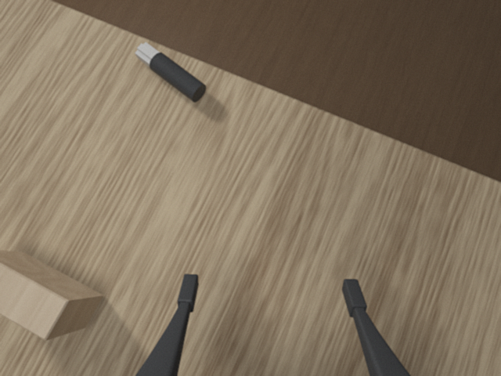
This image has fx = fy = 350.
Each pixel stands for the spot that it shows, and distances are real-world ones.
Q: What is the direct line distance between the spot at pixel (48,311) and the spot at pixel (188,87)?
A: approximately 15.9cm
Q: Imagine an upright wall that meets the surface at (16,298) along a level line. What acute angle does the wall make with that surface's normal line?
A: approximately 0 degrees
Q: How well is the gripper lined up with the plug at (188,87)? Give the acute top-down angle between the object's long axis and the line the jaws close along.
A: approximately 37 degrees
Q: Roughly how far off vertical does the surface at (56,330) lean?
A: approximately 0 degrees
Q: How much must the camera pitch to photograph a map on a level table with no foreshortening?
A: approximately 14 degrees
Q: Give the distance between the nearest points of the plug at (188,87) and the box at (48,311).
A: approximately 14.2cm
